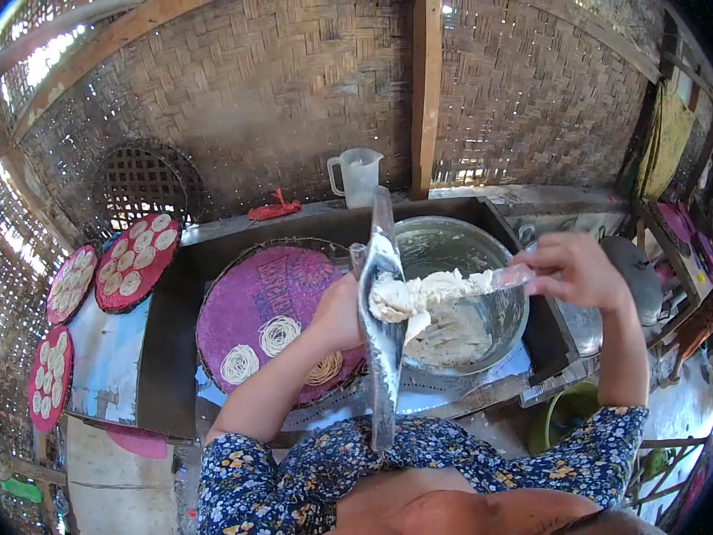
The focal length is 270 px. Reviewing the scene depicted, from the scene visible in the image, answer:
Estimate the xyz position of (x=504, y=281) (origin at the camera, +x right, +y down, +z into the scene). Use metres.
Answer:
(0.156, 0.015, 0.258)

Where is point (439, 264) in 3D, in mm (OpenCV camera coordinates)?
(254, -9, 808)

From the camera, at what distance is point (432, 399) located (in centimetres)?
58.8

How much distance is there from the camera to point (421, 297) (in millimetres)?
253

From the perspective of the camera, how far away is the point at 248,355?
465mm

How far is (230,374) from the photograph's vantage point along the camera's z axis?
1.454 feet

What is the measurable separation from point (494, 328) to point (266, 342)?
1.848 feet

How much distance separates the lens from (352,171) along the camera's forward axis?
0.795 meters

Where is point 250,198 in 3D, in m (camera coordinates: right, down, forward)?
(-0.349, -0.230, 0.843)

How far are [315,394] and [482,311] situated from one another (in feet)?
1.724

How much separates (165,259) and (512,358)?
37.00 inches

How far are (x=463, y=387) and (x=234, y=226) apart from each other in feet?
2.784

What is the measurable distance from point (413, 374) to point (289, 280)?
374 mm

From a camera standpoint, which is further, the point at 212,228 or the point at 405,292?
the point at 212,228

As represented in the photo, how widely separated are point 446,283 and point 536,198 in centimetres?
90.8

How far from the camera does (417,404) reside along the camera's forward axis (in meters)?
0.587

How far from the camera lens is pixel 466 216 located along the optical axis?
31.65 inches

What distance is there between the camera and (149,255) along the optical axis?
22.73 inches

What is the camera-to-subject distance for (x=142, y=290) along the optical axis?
0.515 metres
